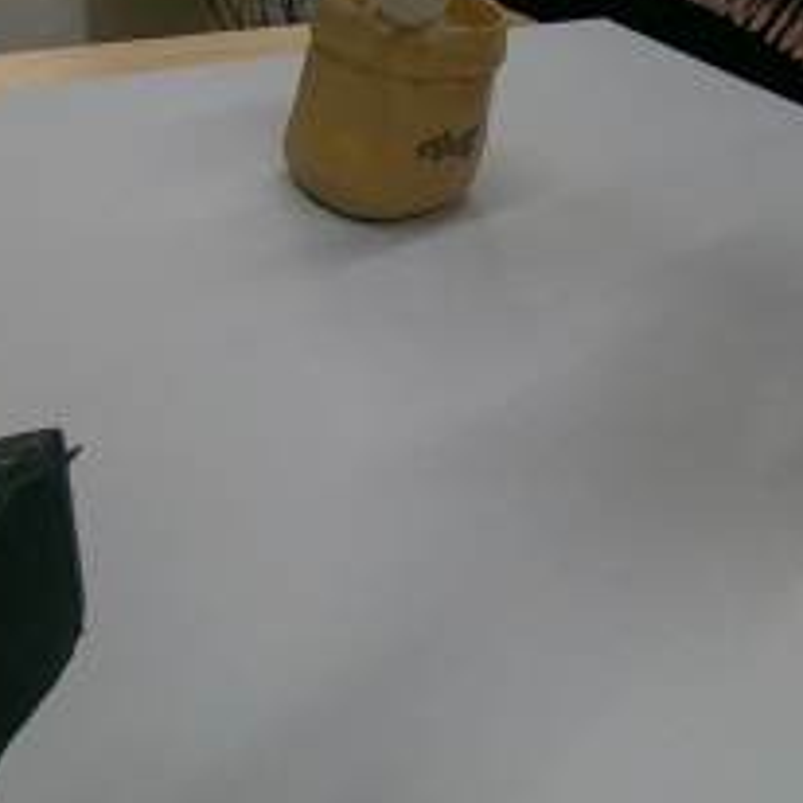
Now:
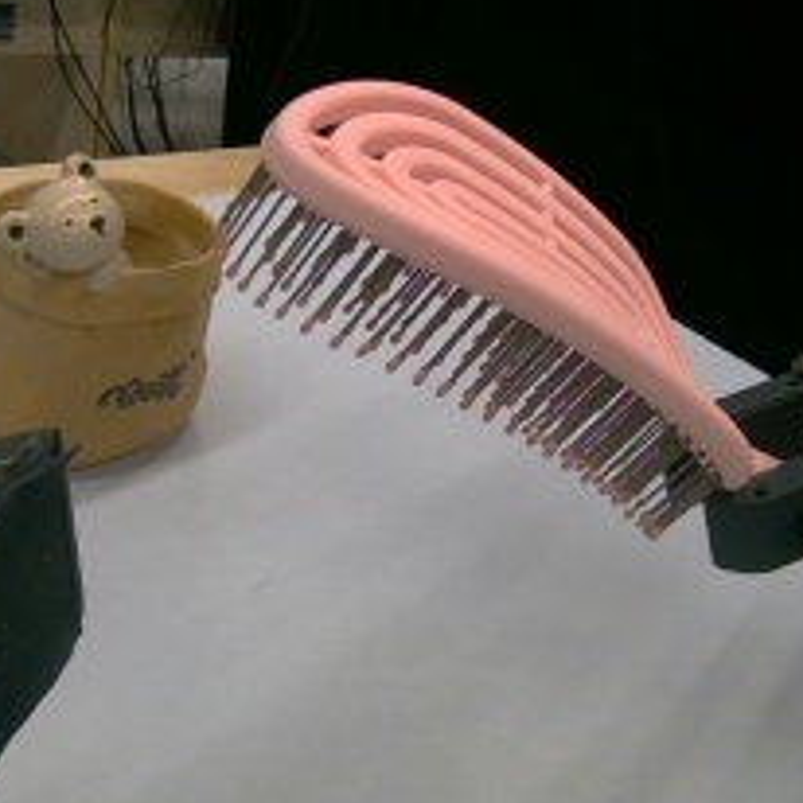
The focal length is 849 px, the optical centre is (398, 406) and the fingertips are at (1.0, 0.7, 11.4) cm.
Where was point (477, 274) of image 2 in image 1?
out of view
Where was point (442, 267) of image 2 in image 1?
out of view
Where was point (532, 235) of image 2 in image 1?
out of view
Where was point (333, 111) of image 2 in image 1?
out of view
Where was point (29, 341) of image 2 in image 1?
[367, 98]
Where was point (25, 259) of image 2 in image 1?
[374, 16]
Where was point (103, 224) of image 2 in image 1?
out of view
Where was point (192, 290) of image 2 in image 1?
[491, 54]
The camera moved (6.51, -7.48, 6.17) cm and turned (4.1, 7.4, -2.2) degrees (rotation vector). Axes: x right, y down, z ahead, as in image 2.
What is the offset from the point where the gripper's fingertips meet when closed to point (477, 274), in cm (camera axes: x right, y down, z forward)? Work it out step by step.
Same point in image 1: out of view, so can't triangulate
Depth ≈ 13.5 cm
Right of the camera = (x - centre x) * depth / focal length = (477 - 398) * 13.5 / 849 = 1.3 cm
Down from the camera = (y - centre y) * depth / focal length = (274 - 406) * 13.5 / 849 = -2.1 cm
From the fingertips = (right, down, depth) - fingertips = (1.3, -2.1, 13.5) - (1.0, 0.7, 11.4) = (0.3, -2.8, 2.1) cm
Would closing now pinch that exact spot? no
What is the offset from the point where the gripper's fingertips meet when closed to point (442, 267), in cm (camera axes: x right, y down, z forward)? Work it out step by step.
Same point in image 1: out of view, so can't triangulate
Depth ≈ 13.5 cm
Right of the camera = (x - centre x) * depth / focal length = (442 - 398) * 13.5 / 849 = 0.7 cm
Down from the camera = (y - centre y) * depth / focal length = (267 - 406) * 13.5 / 849 = -2.2 cm
From the fingertips = (right, down, depth) - fingertips = (0.7, -2.2, 13.5) - (1.0, 0.7, 11.4) = (-0.3, -2.9, 2.1) cm
Would closing now pinch that exact spot? no
